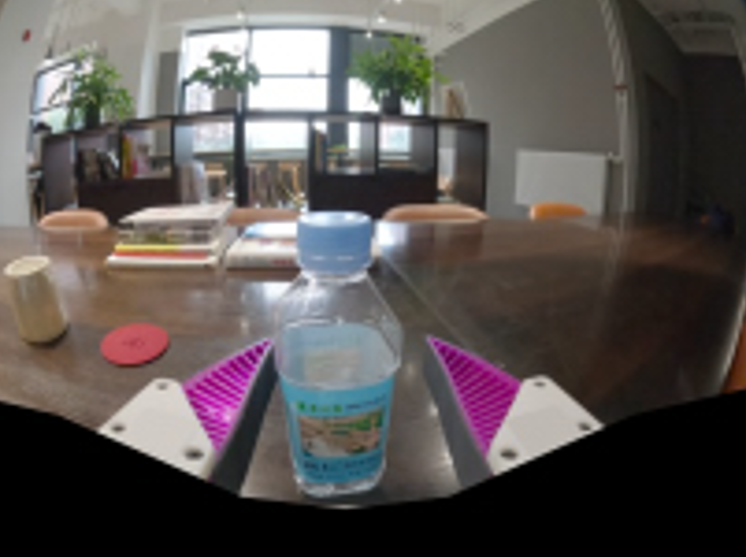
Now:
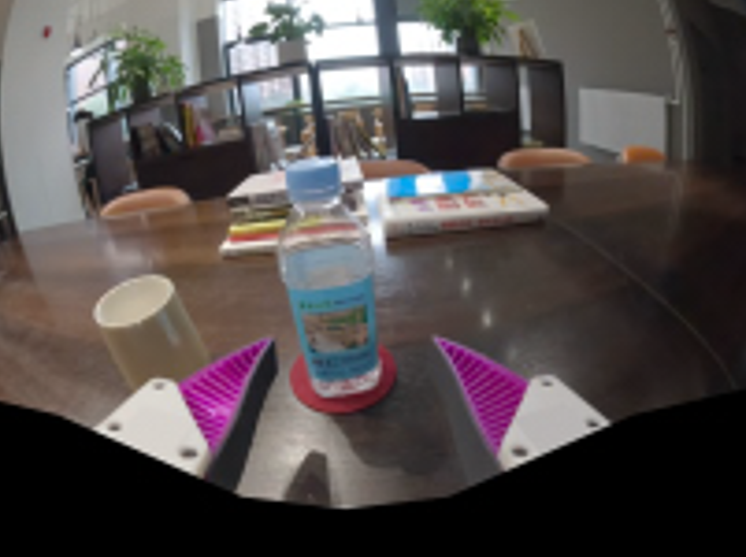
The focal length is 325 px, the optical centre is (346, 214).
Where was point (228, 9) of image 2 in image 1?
[191, 45]
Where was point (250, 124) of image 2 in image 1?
[179, 164]
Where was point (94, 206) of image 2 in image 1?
[39, 217]
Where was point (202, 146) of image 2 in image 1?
[134, 179]
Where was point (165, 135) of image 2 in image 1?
[105, 163]
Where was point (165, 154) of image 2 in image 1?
[103, 180]
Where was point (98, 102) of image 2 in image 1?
[58, 117]
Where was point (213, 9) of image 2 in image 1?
[177, 43]
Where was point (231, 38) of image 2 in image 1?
[188, 76]
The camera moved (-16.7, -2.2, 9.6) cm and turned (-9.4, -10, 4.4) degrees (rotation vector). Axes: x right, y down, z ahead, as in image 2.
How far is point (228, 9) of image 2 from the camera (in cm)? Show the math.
Same point in image 1: (191, 45)
Lens distortion: too large to triangulate
Estimated depth ~ 517.5 cm
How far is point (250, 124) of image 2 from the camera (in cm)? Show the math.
Same point in image 1: (179, 164)
Lens distortion: too large to triangulate
Estimated depth ~ 158.7 cm
